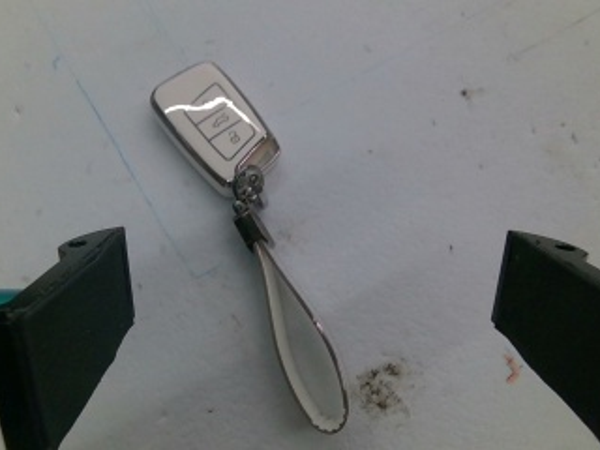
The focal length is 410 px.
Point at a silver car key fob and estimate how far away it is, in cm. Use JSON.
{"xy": [214, 126], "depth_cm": 18.6}
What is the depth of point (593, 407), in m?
0.071
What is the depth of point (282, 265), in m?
0.180
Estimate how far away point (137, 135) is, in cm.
20.4
